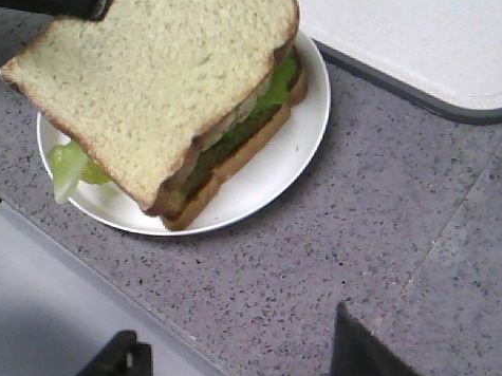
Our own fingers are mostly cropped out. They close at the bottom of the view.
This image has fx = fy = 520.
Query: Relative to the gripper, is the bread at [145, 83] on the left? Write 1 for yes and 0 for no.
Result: 1
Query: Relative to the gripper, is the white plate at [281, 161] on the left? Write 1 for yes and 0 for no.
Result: 0
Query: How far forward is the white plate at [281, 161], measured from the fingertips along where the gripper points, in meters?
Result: 0.208 meters
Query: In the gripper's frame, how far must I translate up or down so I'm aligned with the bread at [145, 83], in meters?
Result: up by 0.044 meters
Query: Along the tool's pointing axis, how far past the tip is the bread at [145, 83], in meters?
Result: 0.175 meters
